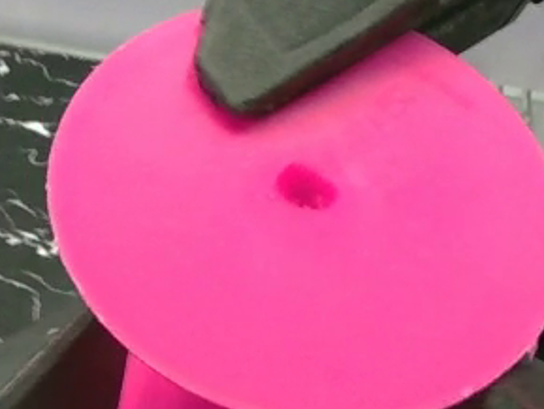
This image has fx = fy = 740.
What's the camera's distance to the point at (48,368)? About 102 mm.
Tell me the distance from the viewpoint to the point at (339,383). About 90 mm.
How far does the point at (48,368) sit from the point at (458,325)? About 56 mm.
